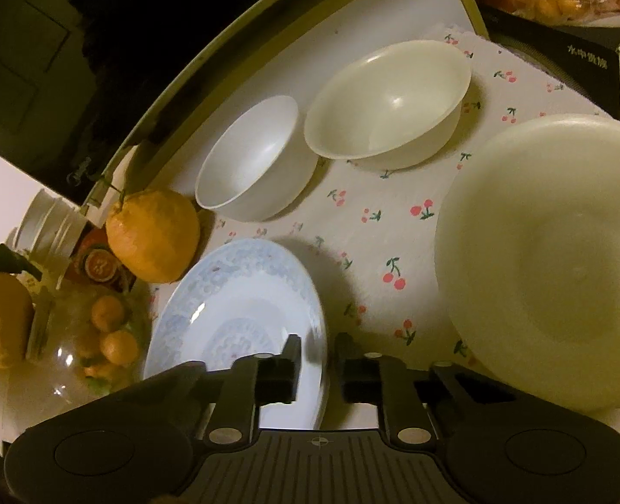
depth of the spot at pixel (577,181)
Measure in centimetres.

about 10.4 centimetres

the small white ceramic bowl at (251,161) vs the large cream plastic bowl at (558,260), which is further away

the small white ceramic bowl

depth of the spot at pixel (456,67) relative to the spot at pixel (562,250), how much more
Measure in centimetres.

about 4.3 centimetres

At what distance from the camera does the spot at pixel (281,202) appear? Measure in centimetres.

about 23.6 centimetres

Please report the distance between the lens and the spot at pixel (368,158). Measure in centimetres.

about 16.7 centimetres

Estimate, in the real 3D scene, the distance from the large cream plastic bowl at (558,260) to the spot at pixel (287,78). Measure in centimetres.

about 28.5 centimetres

